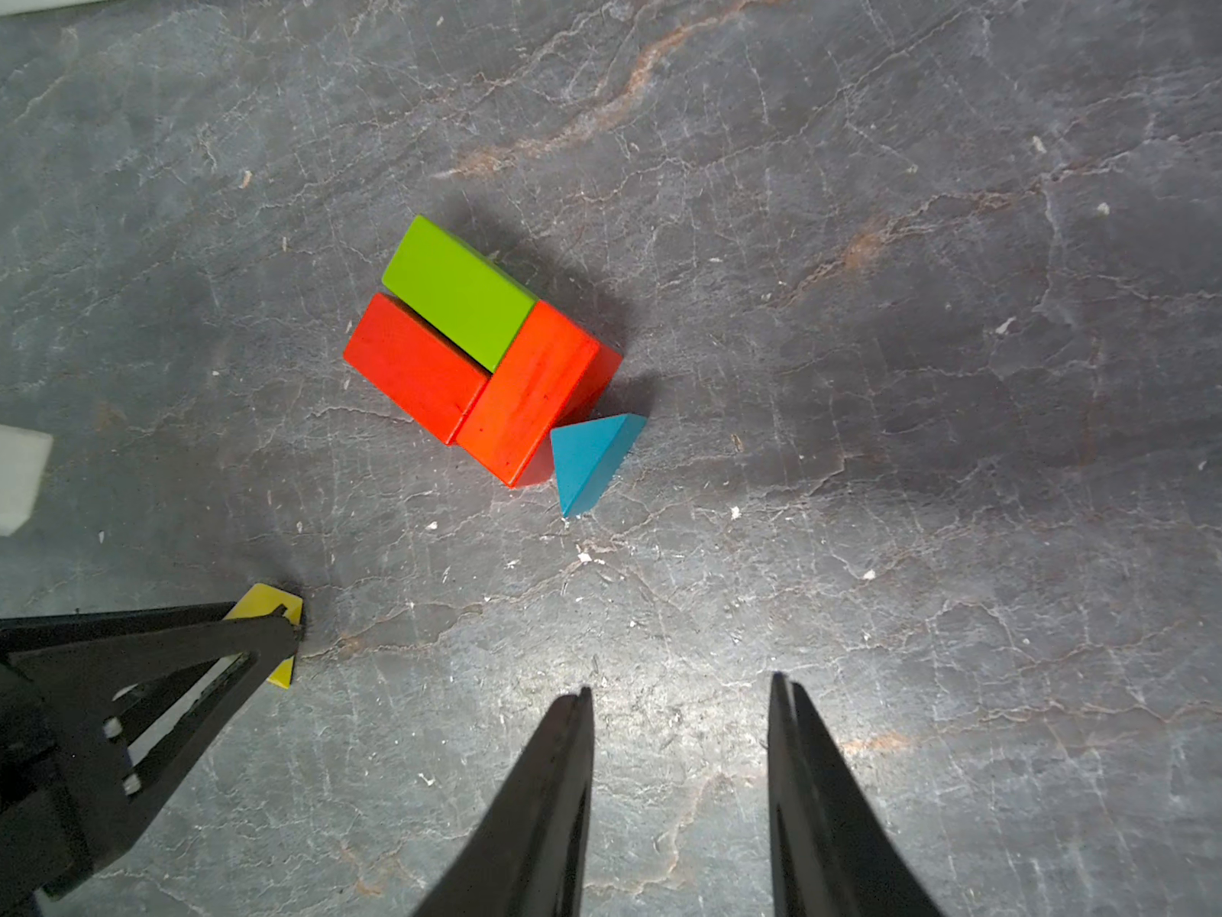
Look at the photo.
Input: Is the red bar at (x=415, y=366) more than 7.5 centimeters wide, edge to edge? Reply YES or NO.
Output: NO
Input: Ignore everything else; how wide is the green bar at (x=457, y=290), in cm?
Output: about 3.2 centimeters
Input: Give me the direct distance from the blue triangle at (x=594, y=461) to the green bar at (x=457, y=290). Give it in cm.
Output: about 8.1 centimeters
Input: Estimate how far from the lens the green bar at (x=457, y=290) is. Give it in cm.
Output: about 19.5 centimeters
